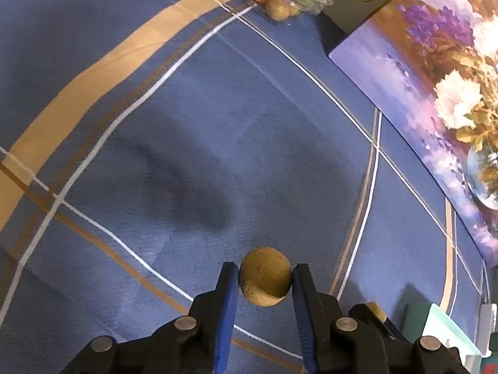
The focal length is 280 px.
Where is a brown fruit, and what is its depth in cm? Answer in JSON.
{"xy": [264, 276], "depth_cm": 11.4}
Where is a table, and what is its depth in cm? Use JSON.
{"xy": [121, 149], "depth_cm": 14.5}
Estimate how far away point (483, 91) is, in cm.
24.8
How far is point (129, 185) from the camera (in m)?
0.144
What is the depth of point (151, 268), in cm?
14.0
